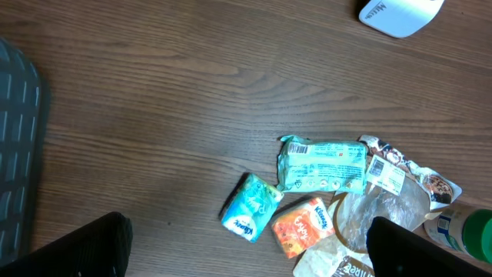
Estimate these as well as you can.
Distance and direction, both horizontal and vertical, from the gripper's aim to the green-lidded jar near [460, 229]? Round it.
28 centimeters to the right, 18 centimeters down.
